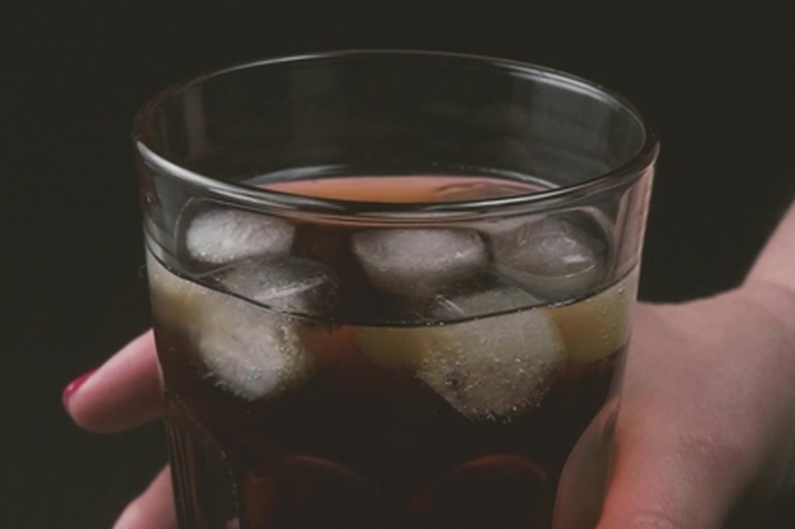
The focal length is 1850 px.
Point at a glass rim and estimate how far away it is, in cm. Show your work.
Pixel: (404, 211)
Edge pixels: (140, 153), (656, 153)
Size in pixels = 656 - 140 = 516 px
Real size: about 8.7 cm
Depth = focal length * real size / size in pixels = 1850 * 8.7 / 516 = 31.2 cm
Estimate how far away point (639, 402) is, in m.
0.39
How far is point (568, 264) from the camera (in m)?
0.33
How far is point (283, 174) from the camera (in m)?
0.39
